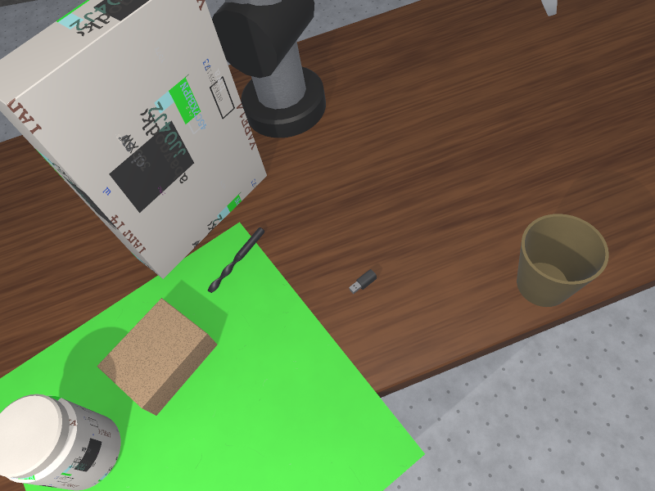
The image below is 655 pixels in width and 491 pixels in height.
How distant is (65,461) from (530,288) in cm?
46.6

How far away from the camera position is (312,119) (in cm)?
68.9

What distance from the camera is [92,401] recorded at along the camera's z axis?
0.534 m

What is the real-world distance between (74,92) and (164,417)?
1.082 feet

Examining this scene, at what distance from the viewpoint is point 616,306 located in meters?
1.350

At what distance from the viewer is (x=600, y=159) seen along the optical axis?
61.9 centimetres

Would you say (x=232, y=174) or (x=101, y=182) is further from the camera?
(x=232, y=174)

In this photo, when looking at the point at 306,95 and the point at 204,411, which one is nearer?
the point at 204,411

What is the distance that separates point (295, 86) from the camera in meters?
0.662

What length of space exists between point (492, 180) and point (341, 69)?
301 millimetres

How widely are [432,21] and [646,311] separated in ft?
3.401

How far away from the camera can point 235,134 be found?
575 mm

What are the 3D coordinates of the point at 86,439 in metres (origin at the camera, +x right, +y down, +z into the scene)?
(-0.219, 0.176, 0.444)

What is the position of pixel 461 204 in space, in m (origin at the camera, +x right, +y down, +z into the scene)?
(0.167, -0.051, 0.609)

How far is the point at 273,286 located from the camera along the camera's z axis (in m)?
0.580

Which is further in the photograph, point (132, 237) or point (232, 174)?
point (232, 174)

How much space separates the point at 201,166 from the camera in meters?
0.555

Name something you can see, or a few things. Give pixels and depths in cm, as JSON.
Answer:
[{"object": "box", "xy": [157, 357], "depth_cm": 51.2}, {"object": "jar", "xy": [56, 443], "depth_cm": 40.9}, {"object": "plug", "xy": [363, 281], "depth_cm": 55.6}]
